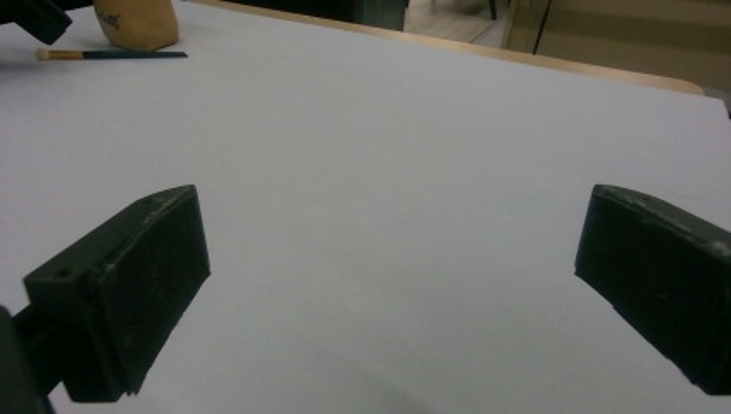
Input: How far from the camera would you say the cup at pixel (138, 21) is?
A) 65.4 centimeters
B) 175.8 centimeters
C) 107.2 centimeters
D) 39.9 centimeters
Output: D
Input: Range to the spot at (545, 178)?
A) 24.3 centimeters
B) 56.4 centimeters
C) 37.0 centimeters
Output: A
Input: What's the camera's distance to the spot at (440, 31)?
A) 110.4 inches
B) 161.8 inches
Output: A
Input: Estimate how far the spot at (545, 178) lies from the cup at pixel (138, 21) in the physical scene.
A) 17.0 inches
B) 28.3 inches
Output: A
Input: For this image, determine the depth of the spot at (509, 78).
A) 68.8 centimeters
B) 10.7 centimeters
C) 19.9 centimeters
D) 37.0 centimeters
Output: D
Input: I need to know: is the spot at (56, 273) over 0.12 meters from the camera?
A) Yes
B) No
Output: B
